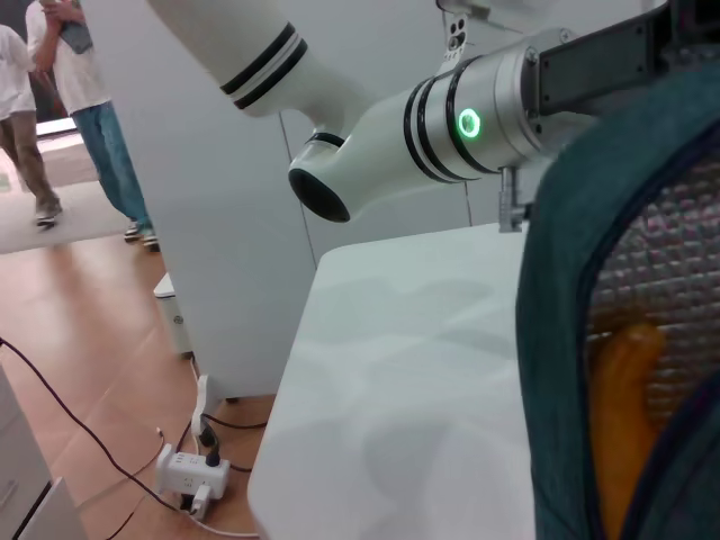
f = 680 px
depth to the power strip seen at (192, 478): 159.1 centimetres
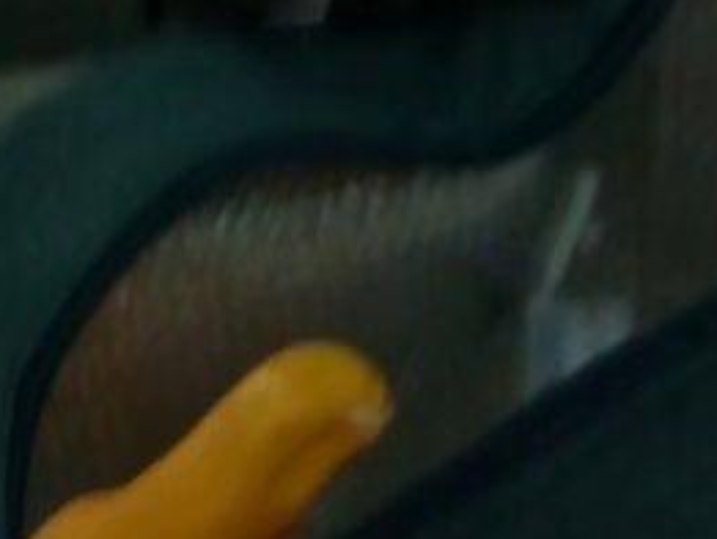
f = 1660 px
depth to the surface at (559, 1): 33.4 centimetres
